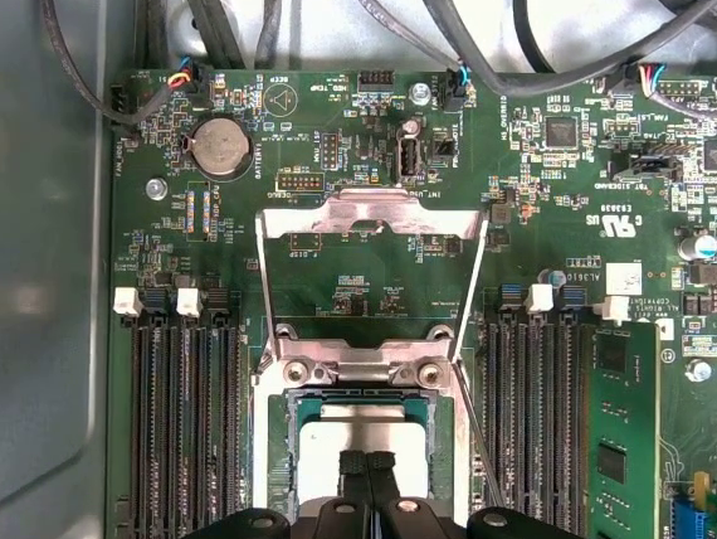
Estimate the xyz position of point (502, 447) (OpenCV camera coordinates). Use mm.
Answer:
(51, 63, 176)

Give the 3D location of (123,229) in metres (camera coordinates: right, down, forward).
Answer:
(-0.084, -0.014, 0.176)

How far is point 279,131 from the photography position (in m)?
0.180

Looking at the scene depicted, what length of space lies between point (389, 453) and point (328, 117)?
0.384ft

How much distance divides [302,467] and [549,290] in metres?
0.099

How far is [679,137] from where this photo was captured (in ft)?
0.611

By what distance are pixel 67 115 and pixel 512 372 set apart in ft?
0.554

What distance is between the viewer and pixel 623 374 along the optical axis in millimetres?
158

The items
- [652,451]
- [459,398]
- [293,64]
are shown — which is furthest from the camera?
[293,64]

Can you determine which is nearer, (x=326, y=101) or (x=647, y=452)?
(x=647, y=452)

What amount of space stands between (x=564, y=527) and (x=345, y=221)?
133 millimetres

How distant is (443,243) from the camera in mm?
180

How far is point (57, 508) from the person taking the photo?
0.475ft

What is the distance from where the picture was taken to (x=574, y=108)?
0.608ft

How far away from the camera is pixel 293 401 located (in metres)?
0.171

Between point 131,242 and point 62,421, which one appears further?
point 131,242

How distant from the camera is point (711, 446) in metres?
0.180
